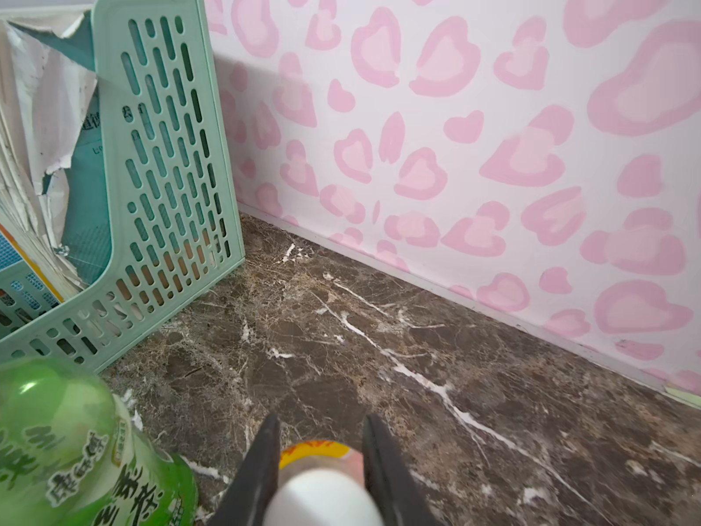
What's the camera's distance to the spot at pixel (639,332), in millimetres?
I'd say 368 mm.
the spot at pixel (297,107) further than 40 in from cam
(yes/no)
No
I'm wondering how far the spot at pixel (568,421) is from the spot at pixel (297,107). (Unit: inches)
That's roughly 17.7 in.
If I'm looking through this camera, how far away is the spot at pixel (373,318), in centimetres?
Close to 36.9 cm.
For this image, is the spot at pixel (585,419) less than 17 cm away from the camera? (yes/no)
No
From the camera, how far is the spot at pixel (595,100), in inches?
Somewhere near 10.8 in.
